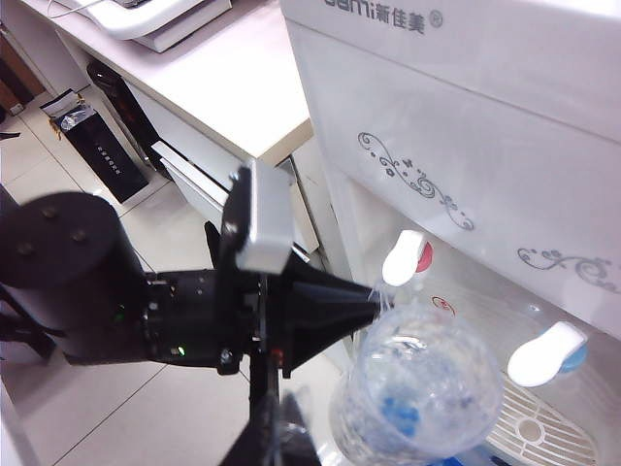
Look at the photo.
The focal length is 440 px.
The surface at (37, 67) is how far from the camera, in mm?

2196

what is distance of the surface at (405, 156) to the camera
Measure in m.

0.240

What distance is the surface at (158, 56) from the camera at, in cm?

60.1

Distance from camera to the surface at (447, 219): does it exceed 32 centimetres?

No.

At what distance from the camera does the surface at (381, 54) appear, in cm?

20.3

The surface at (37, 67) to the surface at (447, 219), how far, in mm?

2565

